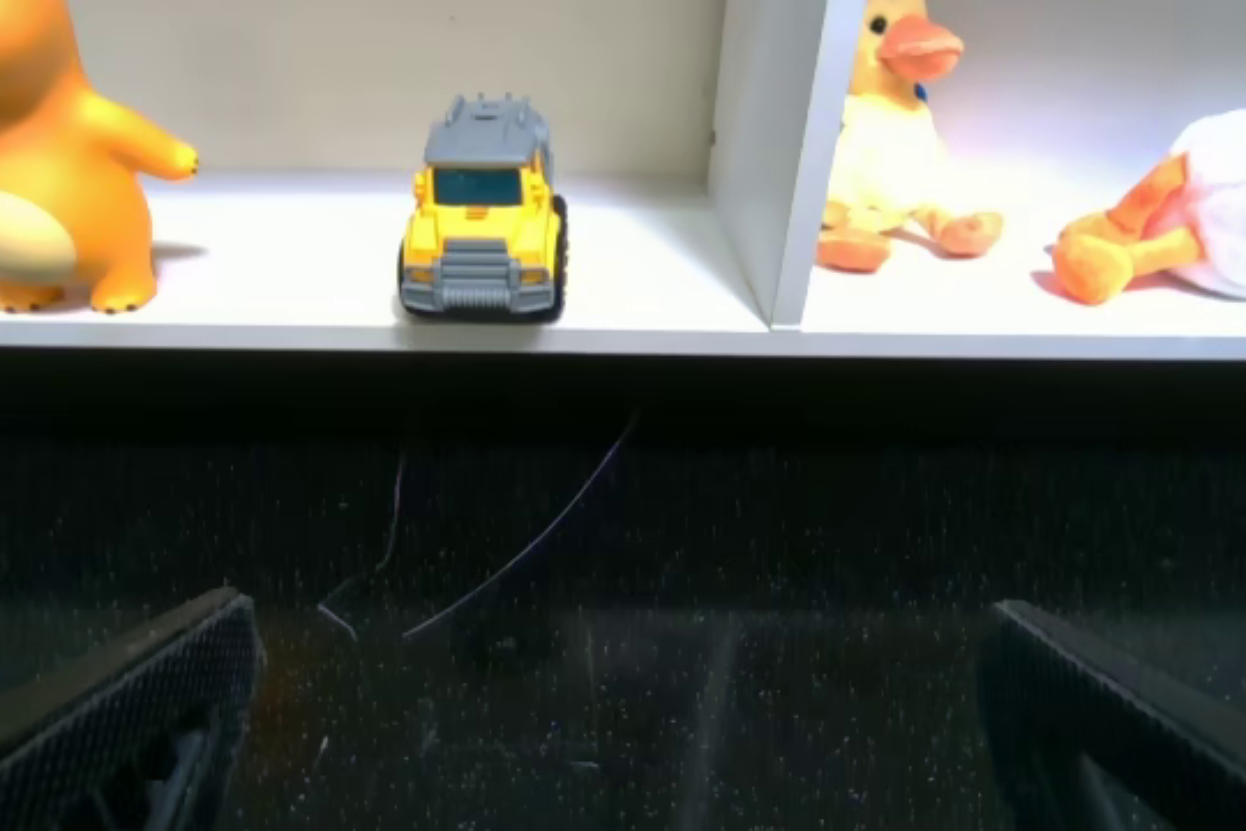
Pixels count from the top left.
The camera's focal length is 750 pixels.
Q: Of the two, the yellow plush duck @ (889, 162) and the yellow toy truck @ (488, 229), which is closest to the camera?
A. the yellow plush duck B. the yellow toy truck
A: B
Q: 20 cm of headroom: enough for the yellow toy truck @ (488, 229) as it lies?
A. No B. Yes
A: B
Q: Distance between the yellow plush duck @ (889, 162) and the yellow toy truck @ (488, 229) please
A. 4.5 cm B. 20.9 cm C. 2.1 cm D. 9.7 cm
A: B
